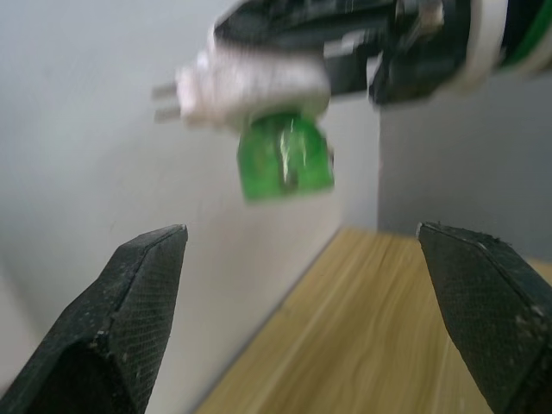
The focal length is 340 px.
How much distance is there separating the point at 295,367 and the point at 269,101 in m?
0.327

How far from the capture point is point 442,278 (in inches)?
3.54

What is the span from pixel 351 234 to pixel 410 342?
0.228 m

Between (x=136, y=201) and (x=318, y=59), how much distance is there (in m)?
0.190

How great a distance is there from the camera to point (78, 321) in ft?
0.199

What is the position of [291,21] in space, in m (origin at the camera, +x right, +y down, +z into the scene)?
(0.005, -0.060, 0.109)

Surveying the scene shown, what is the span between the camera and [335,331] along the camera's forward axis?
402mm

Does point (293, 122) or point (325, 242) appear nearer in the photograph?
point (293, 122)

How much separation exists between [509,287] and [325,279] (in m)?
0.429

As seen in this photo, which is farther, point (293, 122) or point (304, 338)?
point (304, 338)

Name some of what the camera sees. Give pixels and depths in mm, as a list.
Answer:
- green bottle (285,157): 123 mm
- heater (249,86): 115 mm

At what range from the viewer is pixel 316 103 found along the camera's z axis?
12.2 cm

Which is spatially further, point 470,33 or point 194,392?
point 194,392

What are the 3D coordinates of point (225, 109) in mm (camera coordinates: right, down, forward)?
(-18, -35, 122)

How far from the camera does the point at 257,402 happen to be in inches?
13.30

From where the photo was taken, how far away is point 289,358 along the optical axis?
37.9cm

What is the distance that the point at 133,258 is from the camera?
7.3 cm

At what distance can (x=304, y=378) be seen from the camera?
0.355 meters
